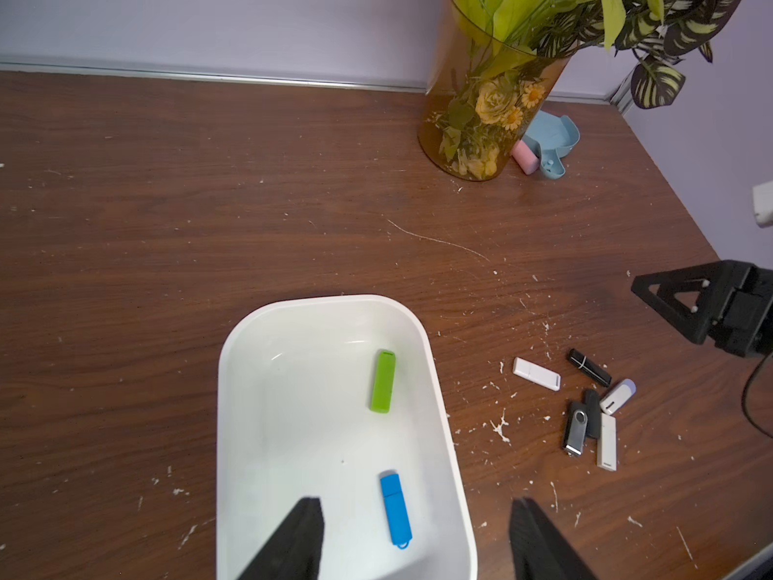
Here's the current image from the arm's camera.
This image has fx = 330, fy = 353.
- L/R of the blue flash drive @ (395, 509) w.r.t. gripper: left
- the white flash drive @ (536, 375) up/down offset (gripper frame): down: 14.3 cm
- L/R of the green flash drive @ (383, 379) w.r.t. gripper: left
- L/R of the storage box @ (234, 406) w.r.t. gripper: left
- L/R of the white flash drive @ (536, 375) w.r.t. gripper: right
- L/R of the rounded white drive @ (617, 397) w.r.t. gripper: right
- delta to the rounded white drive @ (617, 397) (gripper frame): right: 23.9 cm, down: 17.5 cm, forward: 24.6 cm
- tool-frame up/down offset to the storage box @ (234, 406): down: 9.3 cm
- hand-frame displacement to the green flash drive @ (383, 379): left: 3.5 cm, down: 11.6 cm, forward: 19.9 cm
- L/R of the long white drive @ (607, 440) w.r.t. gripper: right
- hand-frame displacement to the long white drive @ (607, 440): right: 21.2 cm, down: 19.9 cm, forward: 20.5 cm
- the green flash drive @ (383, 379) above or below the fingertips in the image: above
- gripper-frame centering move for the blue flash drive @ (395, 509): left: 2.0 cm, down: 18.2 cm
